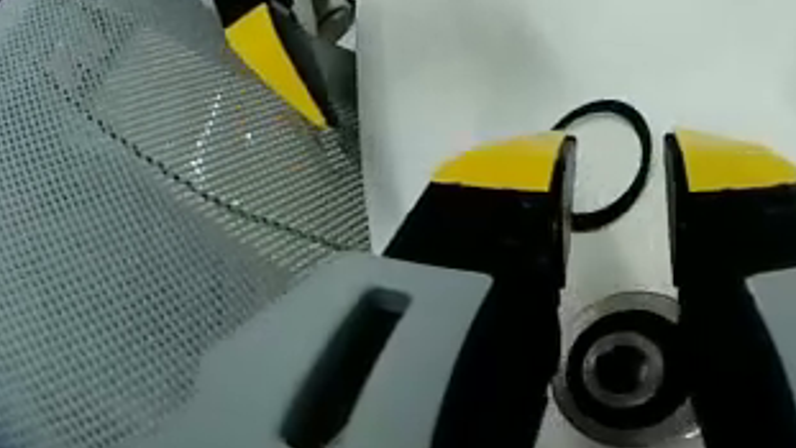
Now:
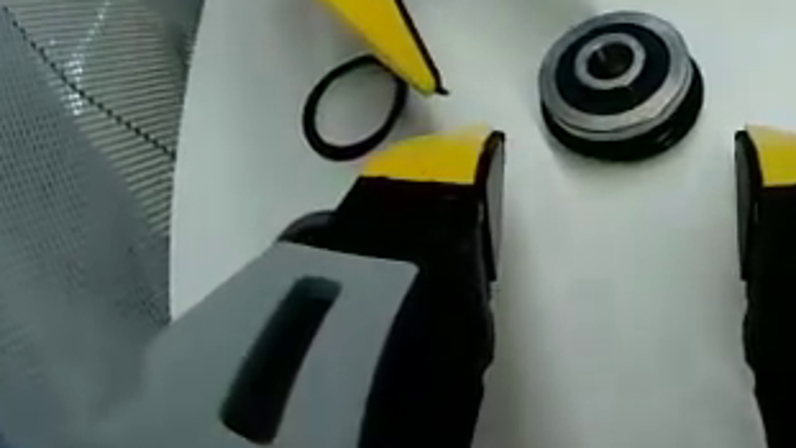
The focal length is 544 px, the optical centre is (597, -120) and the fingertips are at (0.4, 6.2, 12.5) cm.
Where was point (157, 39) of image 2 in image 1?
[283, 124]
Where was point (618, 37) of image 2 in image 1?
out of view
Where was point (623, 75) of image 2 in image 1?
out of view
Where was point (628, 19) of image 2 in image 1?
out of view
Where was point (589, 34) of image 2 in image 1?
out of view
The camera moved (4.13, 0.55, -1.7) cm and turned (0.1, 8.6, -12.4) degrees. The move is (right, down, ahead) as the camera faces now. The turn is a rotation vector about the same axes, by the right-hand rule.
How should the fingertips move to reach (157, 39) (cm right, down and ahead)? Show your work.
In image 1: (283, 124)
Lens distortion: too large to triangulate
Estimated depth ~ 21.3 cm
Right of the camera ~ -23.9 cm
Down from the camera ~ 8.7 cm
Offset = (right, down, depth) - fingertips = (-23.9, 8.7, 21.3) - (0.4, 6.2, 12.5) = (-24.3, 2.5, 8.8) cm
Would the fingertips close on that exact spot? no
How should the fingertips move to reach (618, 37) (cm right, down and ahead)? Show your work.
In image 1: out of view, so can't triangulate
Estimated depth ~ 14.6 cm
Right of the camera = (x - centre x) * depth / focal length = (618 - 597) * 14.6 / 544 = 0.6 cm
Down from the camera = (y - centre y) * depth / focal length = (37 - (-120)) * 14.6 / 544 = 4.2 cm
Offset = (right, down, depth) - fingertips = (0.6, 4.2, 14.6) - (0.4, 6.2, 12.5) = (0.2, -2.0, 2.1) cm
Would the fingertips close on that exact spot? no
